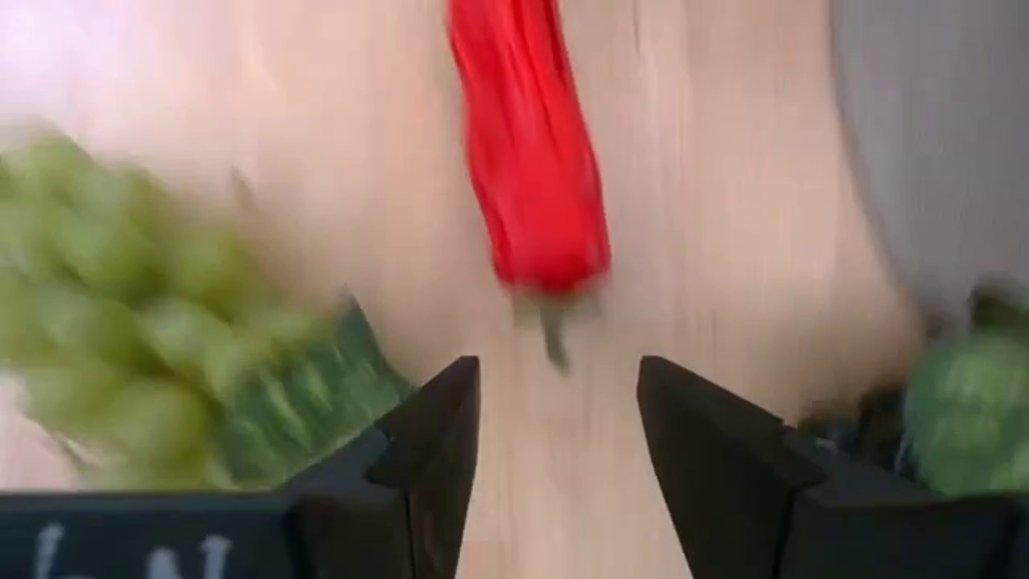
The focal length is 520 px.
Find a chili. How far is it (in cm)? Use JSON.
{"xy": [528, 145], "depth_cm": 13.0}
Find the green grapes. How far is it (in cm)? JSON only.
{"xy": [131, 336], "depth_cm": 12.2}
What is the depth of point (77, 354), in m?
0.12
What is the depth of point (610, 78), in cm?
15.4
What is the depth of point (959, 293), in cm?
15.0
